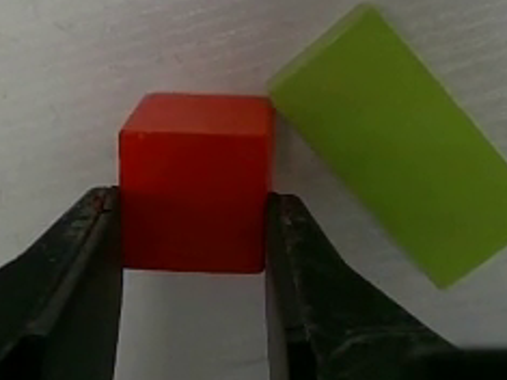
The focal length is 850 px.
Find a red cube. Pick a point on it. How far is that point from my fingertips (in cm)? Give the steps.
Where the fingertips would meet: pixel (194, 211), depth ≈ 14.9 cm
Red cube: pixel (195, 156), depth ≈ 14.2 cm
Forward = object depth − fingertip depth = 14.2 − 14.9 = -0.7 cm
Right of the fingertips ≈ 0.0 cm
Down from the fingertips ≈ -1.0 cm
Straight-line distance = √(forward² + right² + down²) = √((-0.7)² + 0.0² + (-1.0)²) = 1.2 cm
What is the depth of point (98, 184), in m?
0.169
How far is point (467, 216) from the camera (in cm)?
15.2
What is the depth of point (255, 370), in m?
0.178
